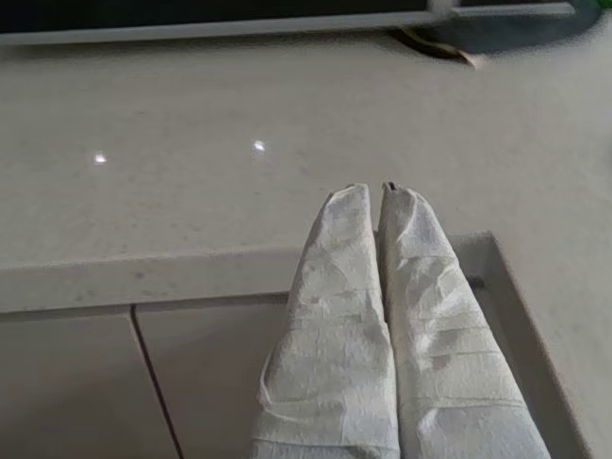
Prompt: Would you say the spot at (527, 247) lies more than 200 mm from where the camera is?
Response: Yes.

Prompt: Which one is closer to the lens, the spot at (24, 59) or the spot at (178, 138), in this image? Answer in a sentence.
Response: It's the spot at (178, 138).

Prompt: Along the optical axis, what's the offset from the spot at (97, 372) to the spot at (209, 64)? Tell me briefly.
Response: About 93 mm further away.

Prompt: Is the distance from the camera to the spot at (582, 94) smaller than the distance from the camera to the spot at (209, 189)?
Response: No.

